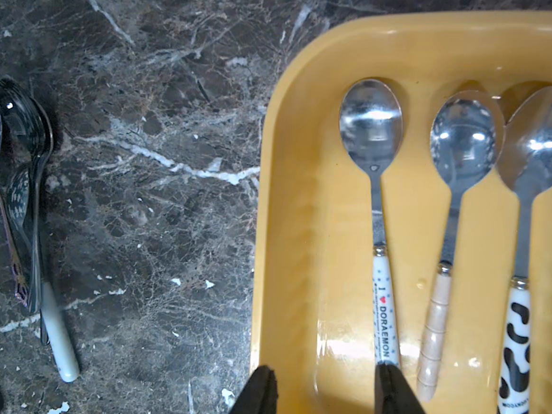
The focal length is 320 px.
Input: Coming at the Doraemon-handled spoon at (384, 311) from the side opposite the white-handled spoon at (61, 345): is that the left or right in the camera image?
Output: Right.
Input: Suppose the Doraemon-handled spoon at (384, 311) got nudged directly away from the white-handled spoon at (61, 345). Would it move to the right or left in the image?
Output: Right.
